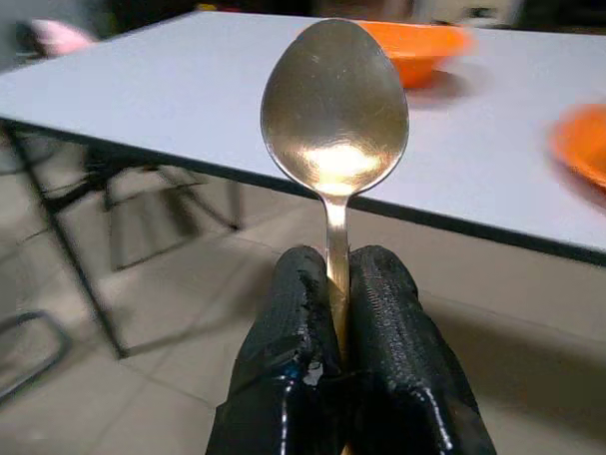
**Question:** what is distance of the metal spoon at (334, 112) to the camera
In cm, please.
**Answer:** Close to 11.9 cm.

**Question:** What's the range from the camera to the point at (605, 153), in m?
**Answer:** Approximately 0.343 m.

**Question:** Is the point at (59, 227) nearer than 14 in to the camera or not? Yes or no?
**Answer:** No

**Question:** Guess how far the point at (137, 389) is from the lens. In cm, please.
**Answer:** It's about 91.4 cm away.

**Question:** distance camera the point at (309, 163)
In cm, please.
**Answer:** It's about 11.9 cm away.

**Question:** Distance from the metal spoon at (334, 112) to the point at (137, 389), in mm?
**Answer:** ~971 mm

